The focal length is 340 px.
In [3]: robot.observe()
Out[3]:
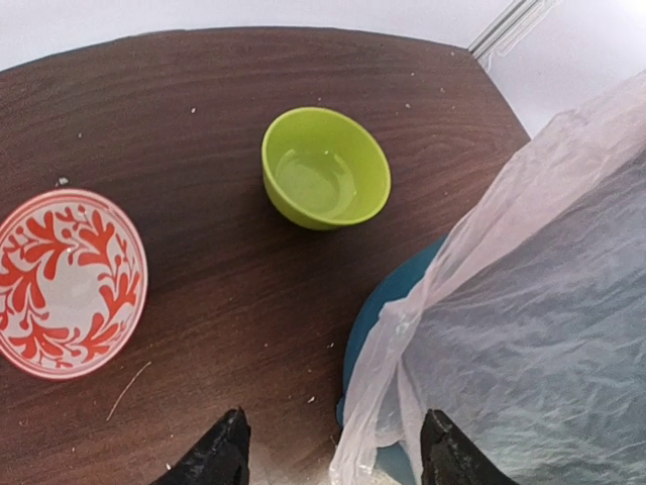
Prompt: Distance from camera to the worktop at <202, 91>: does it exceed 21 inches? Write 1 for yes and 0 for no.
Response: 0

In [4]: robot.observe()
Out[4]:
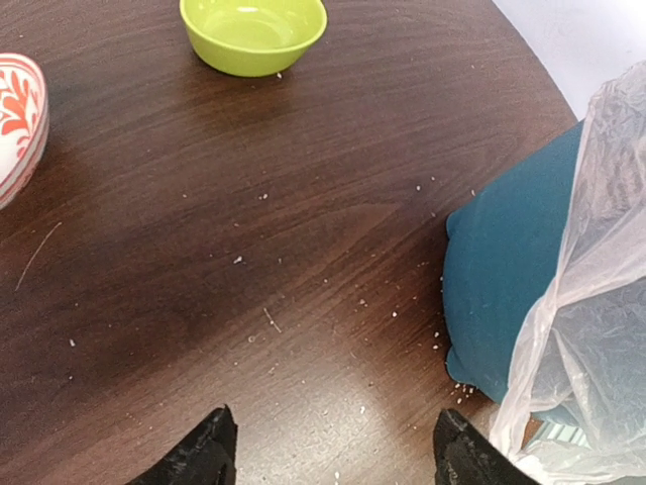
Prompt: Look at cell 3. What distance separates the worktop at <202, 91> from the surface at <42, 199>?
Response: My estimate is 7.8 inches.

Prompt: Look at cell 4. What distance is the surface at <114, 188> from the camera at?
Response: It's 7.5 inches away.

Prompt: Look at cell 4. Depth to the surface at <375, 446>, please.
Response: About 8.4 inches from the camera.

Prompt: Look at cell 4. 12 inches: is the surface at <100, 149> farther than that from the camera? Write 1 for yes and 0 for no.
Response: 0

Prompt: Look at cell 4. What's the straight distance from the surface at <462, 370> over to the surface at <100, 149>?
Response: I'd say 12.0 inches.

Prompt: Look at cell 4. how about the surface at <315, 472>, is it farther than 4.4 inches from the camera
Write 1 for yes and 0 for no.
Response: 1

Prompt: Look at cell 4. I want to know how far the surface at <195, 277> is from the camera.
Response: Roughly 7.9 inches from the viewpoint.

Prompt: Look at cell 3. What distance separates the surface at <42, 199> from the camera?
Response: Estimated at 6.3 inches.

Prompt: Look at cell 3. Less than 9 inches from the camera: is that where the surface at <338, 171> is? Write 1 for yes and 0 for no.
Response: 0

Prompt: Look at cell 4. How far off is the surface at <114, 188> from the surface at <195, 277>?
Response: Somewhere around 3.3 inches.

